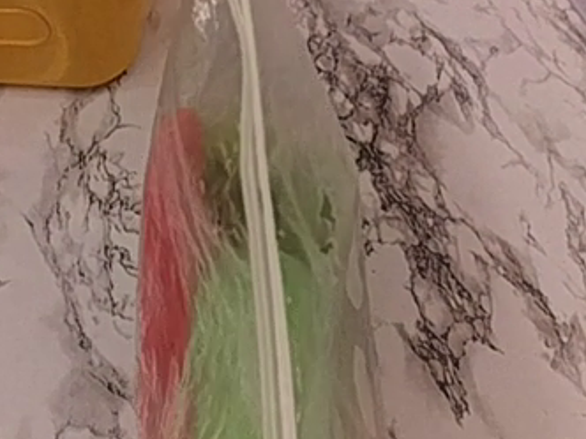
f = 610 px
What's the range from the camera to the surface at (491,390), in inches? Don't use digits. Answer: fourteen inches
How far off is the surface at (525,104) from whoever took this picture, in inches? Don't use digits. Answer: nineteen inches
which is nearer, the surface at (443,140) or the surface at (510,427) Answer: the surface at (510,427)
I'd like to know the distance between the surface at (443,140) and the surface at (491,390). Use inches. Don't use digits. Answer: eight inches
